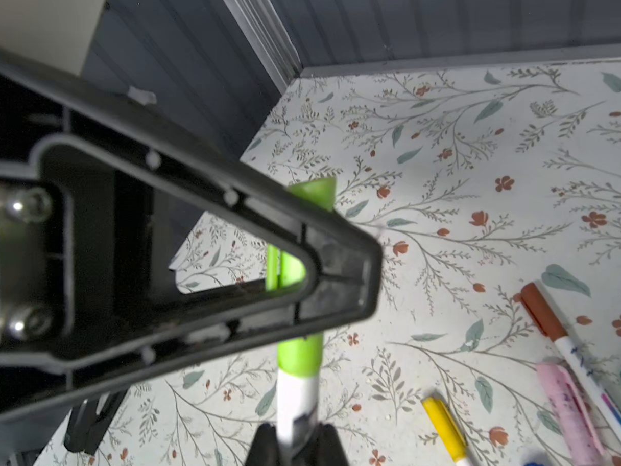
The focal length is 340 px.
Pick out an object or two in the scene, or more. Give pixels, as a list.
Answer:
- cap (300, 356)

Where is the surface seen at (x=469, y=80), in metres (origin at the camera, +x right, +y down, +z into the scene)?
(0.185, -0.166, 0.417)

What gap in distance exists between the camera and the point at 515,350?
0.257 meters

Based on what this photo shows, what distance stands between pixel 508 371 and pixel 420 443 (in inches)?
3.21

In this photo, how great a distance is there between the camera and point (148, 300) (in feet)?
0.303

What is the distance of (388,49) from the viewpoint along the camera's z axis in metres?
0.532

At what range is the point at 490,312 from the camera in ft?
0.913

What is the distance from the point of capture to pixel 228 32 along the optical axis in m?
0.580

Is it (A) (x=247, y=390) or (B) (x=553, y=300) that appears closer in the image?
(B) (x=553, y=300)

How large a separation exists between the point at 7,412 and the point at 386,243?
0.326 meters

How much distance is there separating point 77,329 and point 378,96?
0.478m

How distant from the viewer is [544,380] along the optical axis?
9.08 inches

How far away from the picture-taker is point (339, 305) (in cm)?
6.9

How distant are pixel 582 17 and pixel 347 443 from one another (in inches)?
17.96

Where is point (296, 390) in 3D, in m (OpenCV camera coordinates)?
(-0.003, 0.034, 0.078)

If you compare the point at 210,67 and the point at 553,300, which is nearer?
the point at 553,300

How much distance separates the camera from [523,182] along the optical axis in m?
0.321

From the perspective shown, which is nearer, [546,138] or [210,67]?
[546,138]
